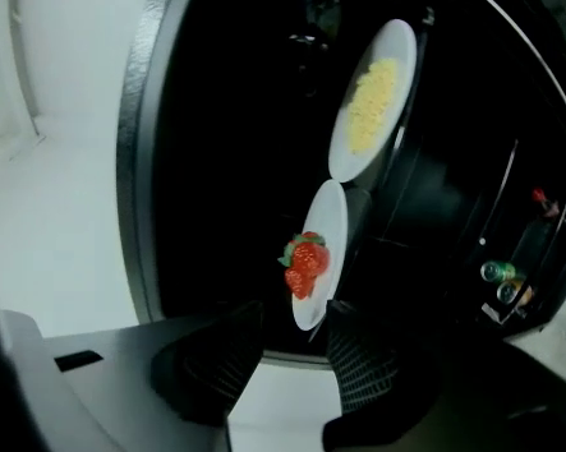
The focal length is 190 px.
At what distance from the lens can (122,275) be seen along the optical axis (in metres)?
0.541

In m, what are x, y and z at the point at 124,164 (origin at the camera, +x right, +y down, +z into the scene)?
(-0.102, -0.037, 0.104)

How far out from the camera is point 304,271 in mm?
177

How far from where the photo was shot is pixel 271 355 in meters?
0.172

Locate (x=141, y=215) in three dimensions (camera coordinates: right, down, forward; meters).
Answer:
(-0.097, -0.006, 0.119)

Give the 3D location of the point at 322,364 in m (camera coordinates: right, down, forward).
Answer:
(0.037, 0.138, 0.171)

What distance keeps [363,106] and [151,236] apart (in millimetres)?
201

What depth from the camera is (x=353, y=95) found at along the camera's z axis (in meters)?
0.177

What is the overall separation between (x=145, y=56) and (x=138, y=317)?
0.722 ft

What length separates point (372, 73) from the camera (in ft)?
0.435

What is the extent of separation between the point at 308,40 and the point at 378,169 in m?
0.119

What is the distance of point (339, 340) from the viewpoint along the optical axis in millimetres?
88

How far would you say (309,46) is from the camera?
4.76 inches

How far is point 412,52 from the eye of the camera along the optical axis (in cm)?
7.6

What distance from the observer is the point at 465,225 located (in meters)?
0.397

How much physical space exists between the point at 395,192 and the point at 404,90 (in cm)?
37.6
